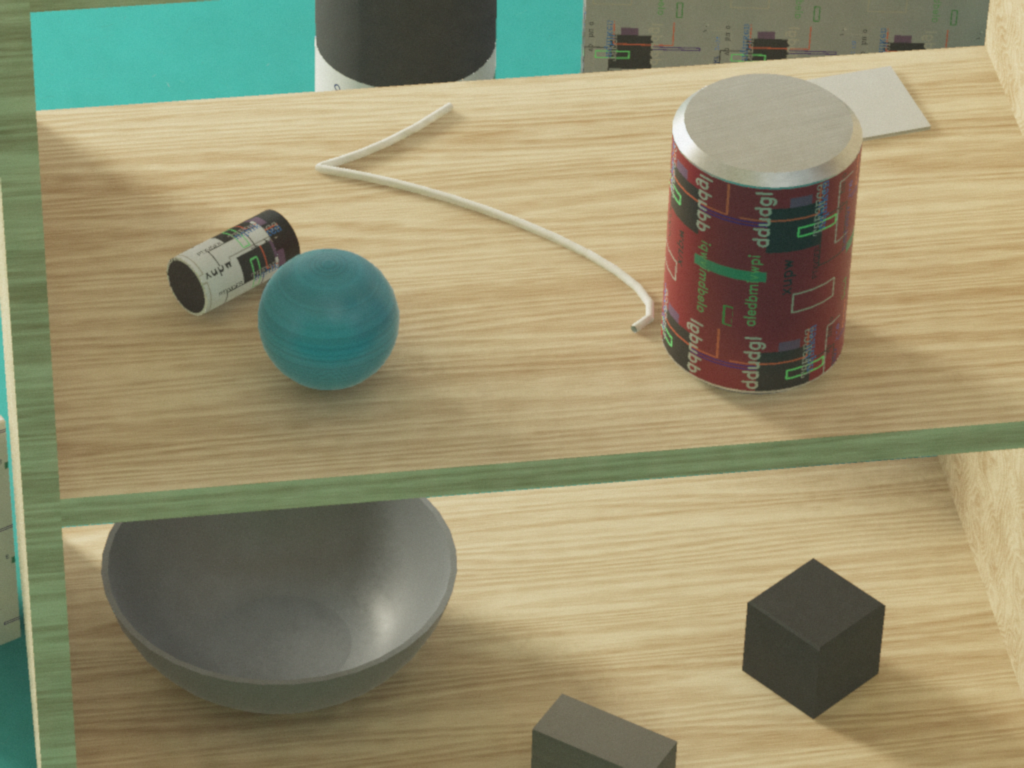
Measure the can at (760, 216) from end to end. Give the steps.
True size ≈ 12.7 cm
Edge pixels: (747, 393), (772, 74)
Apparent size = √((772 - 747)² + (393 - 74)²) = 320 px
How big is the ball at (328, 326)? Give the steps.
True size ≈ 5.5 cm
Edge pixels: (328, 248), (328, 389)
Apparent size = 389 - 248 = 141 px
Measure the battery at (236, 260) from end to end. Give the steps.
True size ≈ 5.6 cm
Edge pixels: (173, 293), (293, 231)
Apparent size = √((293 - 173)² + (293 - 231)²) = 135 px
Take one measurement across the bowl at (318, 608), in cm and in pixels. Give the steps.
True size ≈ 14.5 cm
Edge pixels: (120, 624), (449, 598)
Apparent size = √((449 - 120)² + (624 - 598)²) = 330 px
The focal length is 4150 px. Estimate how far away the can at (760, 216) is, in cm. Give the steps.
Depth = focal length × true size / apparent size = 4150 × 12.7 / 320 = 164.7 cm
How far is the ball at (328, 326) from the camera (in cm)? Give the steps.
Depth = focal length × true size / apparent size = 4150 × 5.5 / 141 = 161.9 cm
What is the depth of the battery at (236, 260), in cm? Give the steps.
Depth = focal length × true size / apparent size = 4150 × 5.6 / 135 = 172.1 cm
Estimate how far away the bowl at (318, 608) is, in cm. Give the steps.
Depth = focal length × true size / apparent size = 4150 × 14.5 / 330 = 182.3 cm
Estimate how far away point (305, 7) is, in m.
2.310
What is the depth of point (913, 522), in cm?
196.3
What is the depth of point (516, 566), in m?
1.932
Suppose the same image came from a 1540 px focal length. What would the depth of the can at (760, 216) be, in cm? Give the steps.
Depth = focal length × true size / apparent size = 1540 × 12.7 / 320 = 61.1 cm
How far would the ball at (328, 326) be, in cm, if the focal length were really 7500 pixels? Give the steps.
Depth = focal length × true size / apparent size = 7500 × 5.5 / 141 = 292.6 cm
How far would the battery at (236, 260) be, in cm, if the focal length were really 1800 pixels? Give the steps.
Depth = focal length × true size / apparent size = 1800 × 5.6 / 135 = 74.7 cm
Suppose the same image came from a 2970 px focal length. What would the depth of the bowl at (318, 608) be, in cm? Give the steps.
Depth = focal length × true size / apparent size = 2970 × 14.5 / 330 = 130.5 cm
